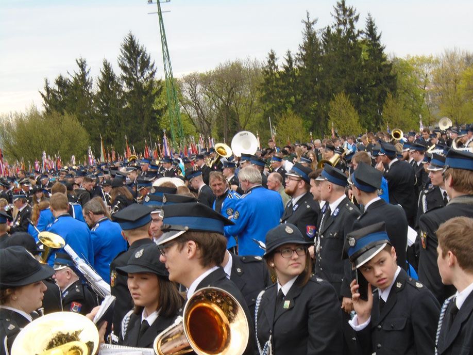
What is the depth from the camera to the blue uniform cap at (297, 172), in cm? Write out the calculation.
Opposite edges: (285, 173), (309, 182)
True size across the view ≈ 21.7 cm
Size in the image = √((309 - 285)² + (182 - 173)²) = 26 px
Focal length ≈ 1200 px
Depth = focal length × true size / size in the image = 1200 × 21.7 / 26 = 1001.5 cm
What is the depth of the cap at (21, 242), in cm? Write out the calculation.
Opposite edges: (3, 241), (41, 251)
True size across the view ≈ 23.2 cm
Size in the image = √((41 - 3)² + (251 - 241)²) = 39 px
Depth = focal length × true size / size in the image = 1200 × 23.2 / 39 = 713.8 cm
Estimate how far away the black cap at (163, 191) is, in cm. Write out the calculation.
Opposite edges: (151, 191), (176, 193)
True size across the view ≈ 15.7 cm
Size in the image = √((176 - 151)² + (193 - 191)²) = 25 px
Depth = focal length × true size / size in the image = 1200 × 15.7 / 25 = 753.6 cm
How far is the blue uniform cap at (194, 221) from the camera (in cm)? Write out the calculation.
Opposite edges: (161, 234), (233, 223)
True size across the view ≈ 25.4 cm
Size in the image = √((233 - 161)² + (234 - 223)²) = 73 px
Depth = focal length × true size / size in the image = 1200 × 25.4 / 73 = 417.5 cm
